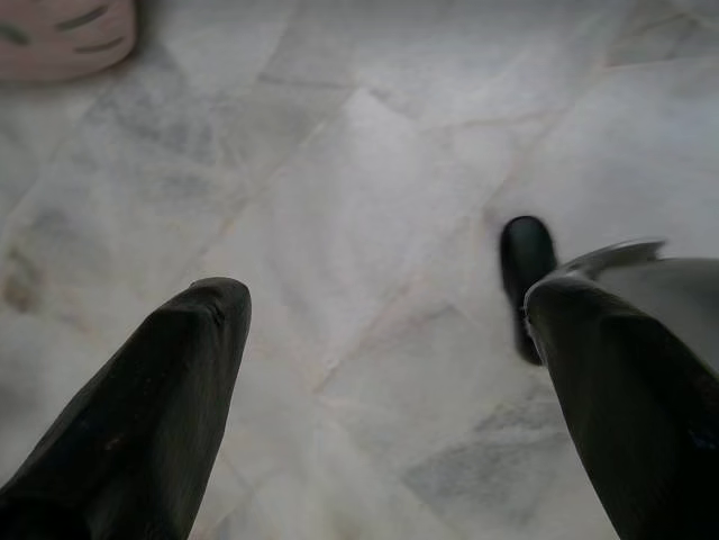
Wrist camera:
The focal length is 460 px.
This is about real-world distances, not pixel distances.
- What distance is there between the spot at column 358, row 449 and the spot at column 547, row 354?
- Approximately 61.5 centimeters.
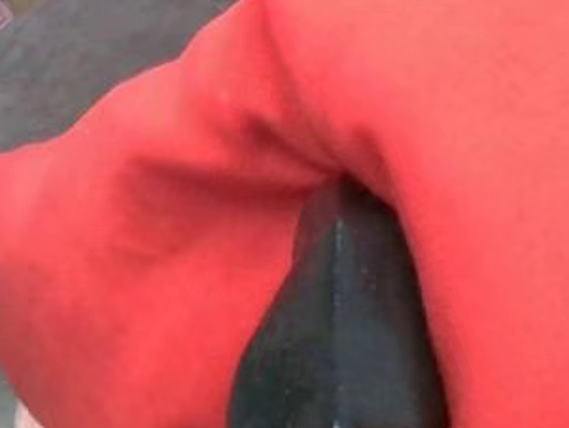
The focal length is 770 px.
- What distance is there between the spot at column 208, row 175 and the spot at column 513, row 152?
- Approximately 5.4 centimeters.
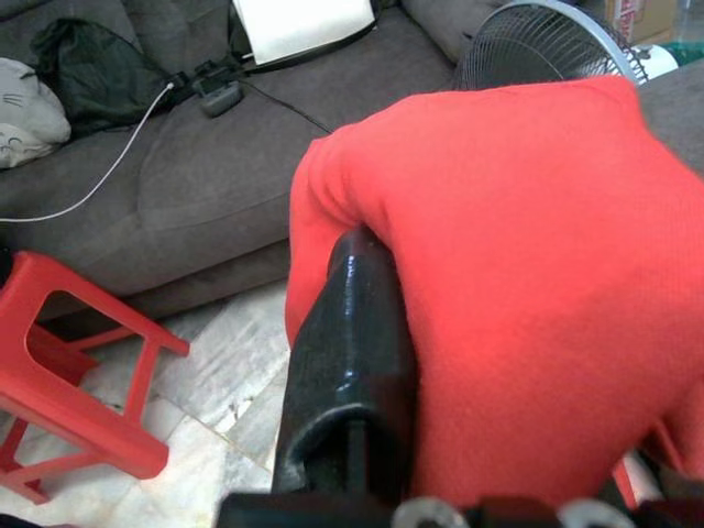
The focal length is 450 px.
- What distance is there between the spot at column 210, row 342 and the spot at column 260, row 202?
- Approximately 41.4 centimeters.
